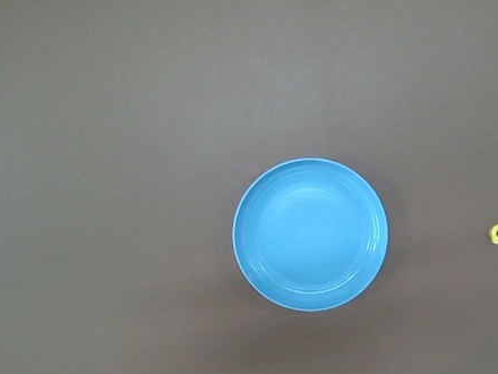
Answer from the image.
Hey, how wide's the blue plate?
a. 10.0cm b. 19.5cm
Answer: b. 19.5cm
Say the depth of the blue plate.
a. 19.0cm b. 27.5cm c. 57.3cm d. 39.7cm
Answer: c. 57.3cm
